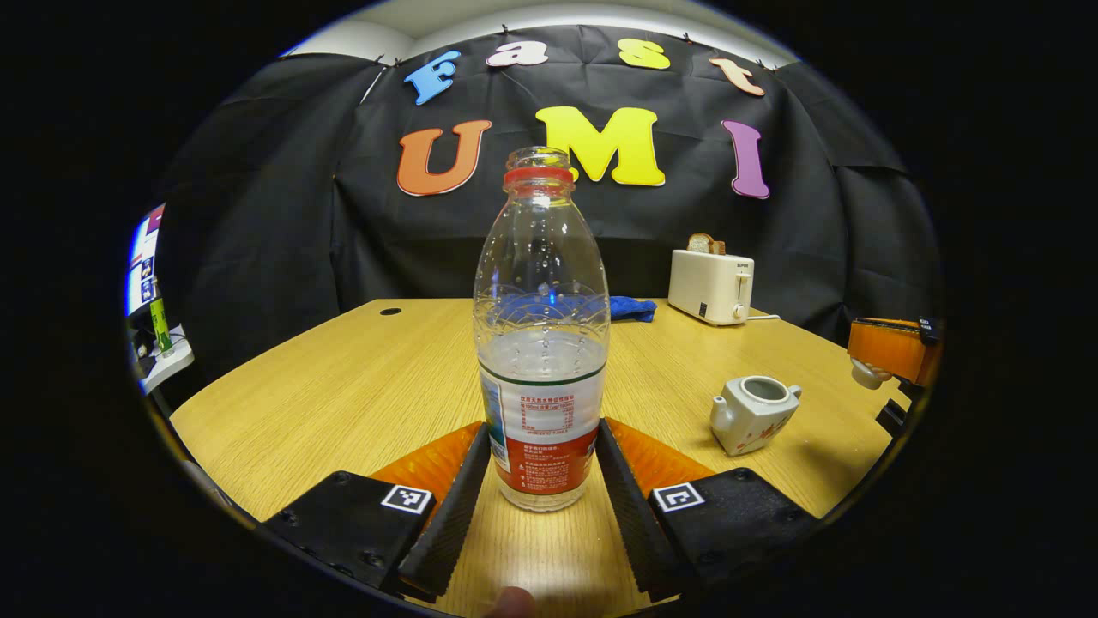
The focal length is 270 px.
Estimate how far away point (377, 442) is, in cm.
17.5
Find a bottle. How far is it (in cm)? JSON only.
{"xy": [539, 288], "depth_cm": 9.6}
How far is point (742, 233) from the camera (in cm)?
62.5
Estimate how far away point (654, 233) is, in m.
0.63
